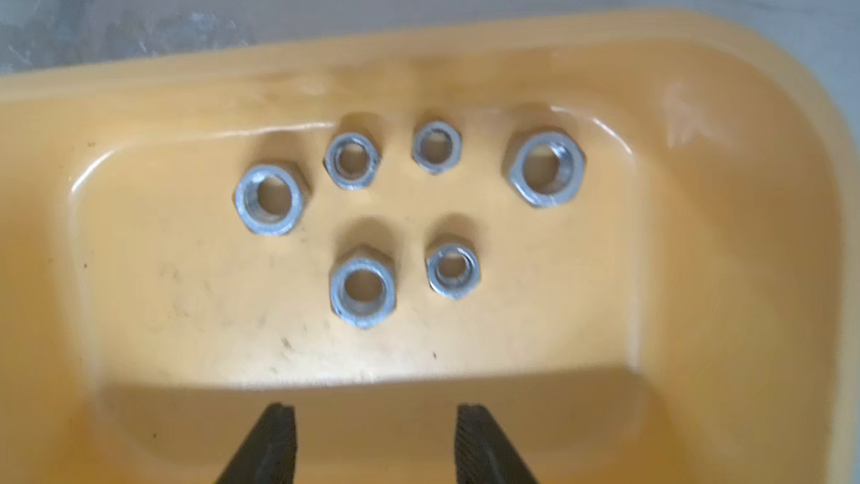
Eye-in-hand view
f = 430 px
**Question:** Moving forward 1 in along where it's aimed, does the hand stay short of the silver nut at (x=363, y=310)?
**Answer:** yes

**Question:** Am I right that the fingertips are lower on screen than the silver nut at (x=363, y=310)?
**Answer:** yes

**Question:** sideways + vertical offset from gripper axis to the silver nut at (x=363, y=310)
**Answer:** left: 0.2 in; down: 0.8 in

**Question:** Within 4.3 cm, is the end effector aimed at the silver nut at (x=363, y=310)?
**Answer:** yes

